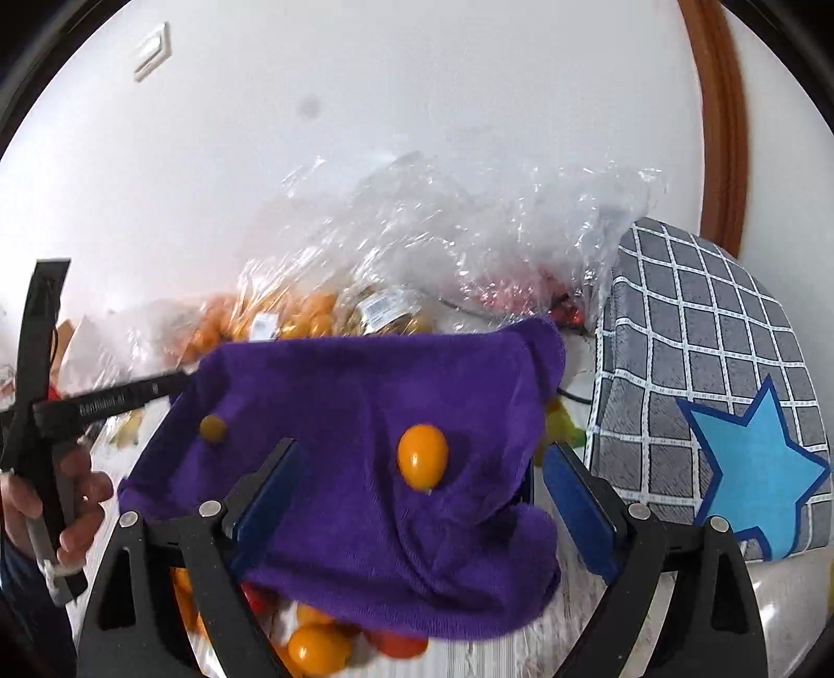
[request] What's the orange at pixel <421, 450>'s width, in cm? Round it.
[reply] ~3 cm.
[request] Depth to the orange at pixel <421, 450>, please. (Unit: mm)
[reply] ~190 mm.
